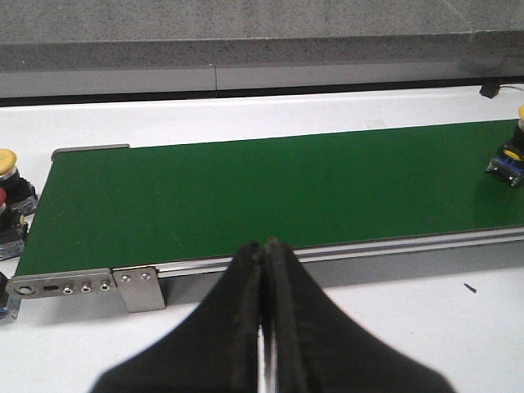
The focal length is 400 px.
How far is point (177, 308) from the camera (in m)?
0.374
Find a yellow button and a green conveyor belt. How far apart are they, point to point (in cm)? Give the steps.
Yellow button: at (8, 157), depth ≈ 40.6 cm
Green conveyor belt: at (117, 208), depth ≈ 36.7 cm
Difference across the image ≈ 13.1 cm
Depth difference = 40.6 - 36.7 = 3.9 cm
Straight-line distance = √(difference across the image² + depth difference²) = √(13.1² + 3.9²) = 13.7 cm
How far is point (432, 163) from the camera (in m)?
0.418
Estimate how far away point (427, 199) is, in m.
0.382
